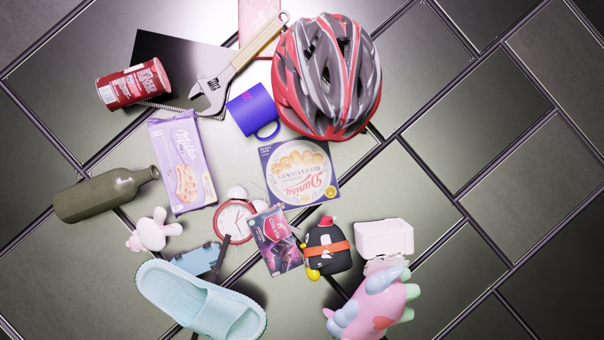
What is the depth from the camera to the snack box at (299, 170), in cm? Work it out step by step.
Opposite edges: (265, 180), (333, 164)
Real size across the view: about 14.3 cm
Size in the image = sqrt((333 - 265)^2 + (180 - 164)^2) = 70 px
Focal length: about 430 px
Distance from the camera = focal length * real size / size in the image = 430 * 14.3 / 70 = 87.8 cm
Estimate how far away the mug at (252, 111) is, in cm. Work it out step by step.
Opposite edges: (242, 92), (271, 138)
Real size across the view: about 11.0 cm
Size in the image = sqrt((271 - 242)^2 + (138 - 92)^2) = 54 px
Distance from the camera = focal length * real size / size in the image = 430 * 11.0 / 54 = 87.6 cm
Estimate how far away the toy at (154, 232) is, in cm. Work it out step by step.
Opposite edges: (126, 246), (167, 212)
Real size across the view: about 10.7 cm
Size in the image = sqrt((167 - 126)^2 + (246 - 212)^2) = 53 px
Distance from the camera = focal length * real size / size in the image = 430 * 10.7 / 53 = 86.8 cm
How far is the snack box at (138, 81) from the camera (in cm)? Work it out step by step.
Opposite edges: (99, 97), (166, 73)
Real size across the view: about 13.7 cm
Size in the image = sqrt((166 - 99)^2 + (97 - 73)^2) = 71 px
Distance from the camera = focal length * real size / size in the image = 430 * 13.7 / 71 = 83.0 cm
